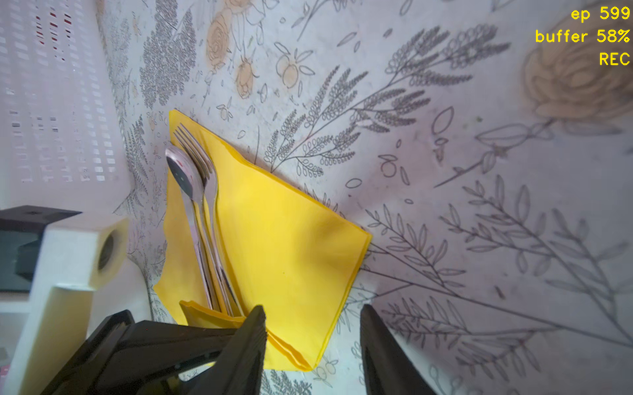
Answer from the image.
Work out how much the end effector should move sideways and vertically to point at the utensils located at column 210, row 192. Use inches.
3.0 in to the left, 0.4 in up
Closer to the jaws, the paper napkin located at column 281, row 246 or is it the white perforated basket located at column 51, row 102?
The paper napkin
